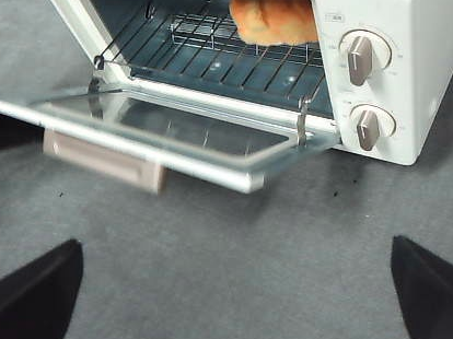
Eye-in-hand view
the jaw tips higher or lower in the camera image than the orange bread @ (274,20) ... lower
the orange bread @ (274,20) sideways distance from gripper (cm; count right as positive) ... +3
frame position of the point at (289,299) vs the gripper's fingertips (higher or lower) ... lower
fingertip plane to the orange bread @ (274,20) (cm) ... 31
